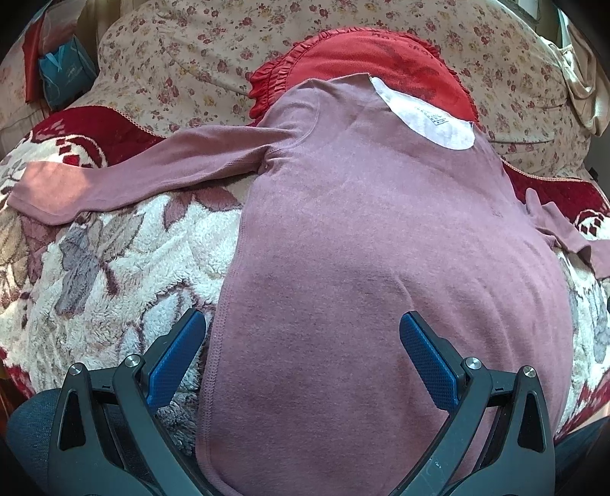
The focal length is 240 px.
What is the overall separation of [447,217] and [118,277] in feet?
0.912

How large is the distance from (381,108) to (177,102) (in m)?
0.416

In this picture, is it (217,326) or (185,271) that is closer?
(217,326)

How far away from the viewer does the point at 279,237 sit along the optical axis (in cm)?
14.5

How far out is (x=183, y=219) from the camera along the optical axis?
174mm

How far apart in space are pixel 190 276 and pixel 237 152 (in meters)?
0.132

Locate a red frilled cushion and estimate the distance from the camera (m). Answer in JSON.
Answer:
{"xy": [381, 65], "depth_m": 0.255}

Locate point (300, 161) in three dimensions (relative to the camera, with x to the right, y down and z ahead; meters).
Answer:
(-0.001, -0.074, 0.190)

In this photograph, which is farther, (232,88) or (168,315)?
(232,88)

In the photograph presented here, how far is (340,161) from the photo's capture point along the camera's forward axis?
20.4 cm

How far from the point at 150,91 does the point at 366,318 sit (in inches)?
23.47

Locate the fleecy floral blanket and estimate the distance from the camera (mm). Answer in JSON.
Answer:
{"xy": [126, 267], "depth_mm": 136}

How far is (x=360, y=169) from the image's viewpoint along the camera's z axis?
0.205 meters

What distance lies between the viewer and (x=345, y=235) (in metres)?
0.156

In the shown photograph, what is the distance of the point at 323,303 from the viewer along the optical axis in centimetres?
12.6

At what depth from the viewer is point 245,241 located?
0.144m

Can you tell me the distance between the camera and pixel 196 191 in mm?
194

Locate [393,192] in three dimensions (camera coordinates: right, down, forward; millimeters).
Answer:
(83, -51, 197)

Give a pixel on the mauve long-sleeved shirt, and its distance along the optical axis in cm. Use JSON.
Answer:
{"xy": [362, 237], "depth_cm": 15.8}

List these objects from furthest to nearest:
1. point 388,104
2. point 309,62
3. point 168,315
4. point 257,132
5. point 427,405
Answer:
point 309,62 > point 388,104 > point 257,132 > point 168,315 > point 427,405
